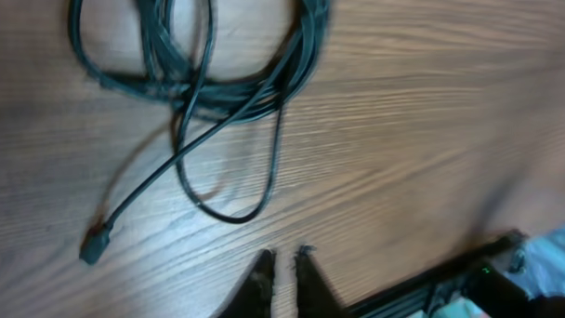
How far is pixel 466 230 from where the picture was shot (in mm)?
451

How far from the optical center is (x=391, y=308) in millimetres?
408

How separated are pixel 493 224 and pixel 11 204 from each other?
597 mm

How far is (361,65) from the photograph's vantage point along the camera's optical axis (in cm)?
23.9

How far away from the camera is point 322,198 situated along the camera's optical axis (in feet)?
0.933

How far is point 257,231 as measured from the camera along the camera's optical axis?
267mm

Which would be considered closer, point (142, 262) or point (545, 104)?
point (142, 262)

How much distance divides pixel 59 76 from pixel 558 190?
751 millimetres

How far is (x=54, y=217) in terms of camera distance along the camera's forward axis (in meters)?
0.188

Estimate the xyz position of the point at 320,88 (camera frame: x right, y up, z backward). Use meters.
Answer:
(0.029, 0.054, -0.232)

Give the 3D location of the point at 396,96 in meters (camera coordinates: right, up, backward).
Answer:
(0.102, 0.056, -0.269)

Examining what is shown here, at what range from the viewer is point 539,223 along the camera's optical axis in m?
0.580

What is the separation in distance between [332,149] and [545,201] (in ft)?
1.750

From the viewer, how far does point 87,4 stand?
152 millimetres

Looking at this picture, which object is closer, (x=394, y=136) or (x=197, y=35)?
(x=197, y=35)

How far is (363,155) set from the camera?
0.933 feet

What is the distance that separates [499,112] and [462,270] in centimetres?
24.4

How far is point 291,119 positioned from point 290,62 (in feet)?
0.152

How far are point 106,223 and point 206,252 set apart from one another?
83 mm

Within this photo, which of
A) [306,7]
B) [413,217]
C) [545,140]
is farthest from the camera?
[545,140]

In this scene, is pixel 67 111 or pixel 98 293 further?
pixel 98 293

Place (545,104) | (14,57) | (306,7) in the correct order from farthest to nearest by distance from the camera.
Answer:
(545,104) → (306,7) → (14,57)

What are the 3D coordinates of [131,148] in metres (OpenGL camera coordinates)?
(-0.095, 0.007, -0.191)
